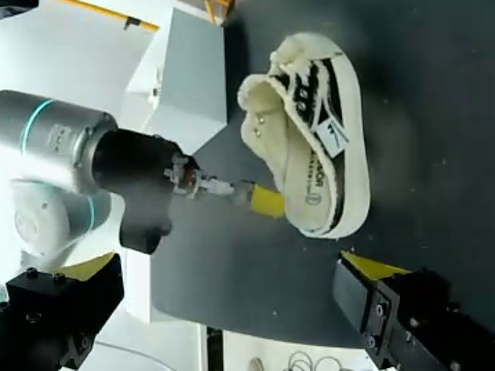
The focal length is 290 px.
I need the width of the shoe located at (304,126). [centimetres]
12.6 cm
